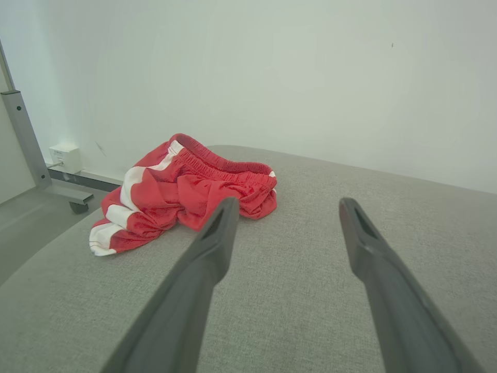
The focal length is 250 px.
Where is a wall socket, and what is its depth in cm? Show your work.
Position in the image: (66, 156)
Opposite edges: (63, 142), (69, 173)
Span in the image = √((69 - 63)² + (173 - 142)²) = 32 px
True span ≈ 11.3 cm
Depth = focal length · true span / span in the image = 250 · 11.3 / 32 = 88.3 cm
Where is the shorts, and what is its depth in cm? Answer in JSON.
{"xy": [182, 192], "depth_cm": 28.1}
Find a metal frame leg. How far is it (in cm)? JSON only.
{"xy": [22, 135], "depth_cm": 66.5}
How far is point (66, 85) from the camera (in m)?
0.773
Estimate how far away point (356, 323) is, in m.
0.218
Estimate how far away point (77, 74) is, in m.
0.748
